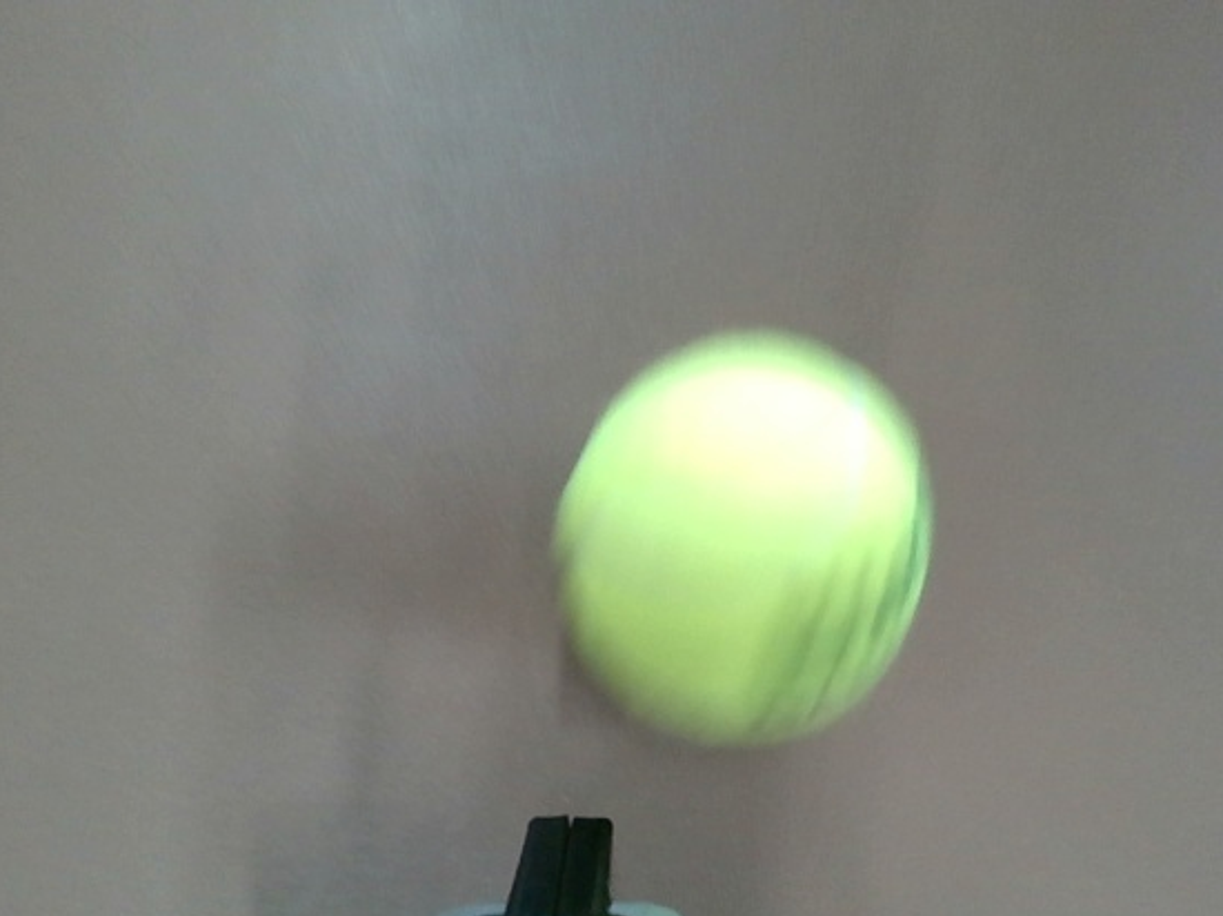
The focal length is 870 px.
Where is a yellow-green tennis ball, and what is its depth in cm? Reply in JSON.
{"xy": [743, 521], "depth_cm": 15.4}
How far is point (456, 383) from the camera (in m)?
0.18
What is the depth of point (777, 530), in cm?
15.4
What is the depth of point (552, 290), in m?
0.18
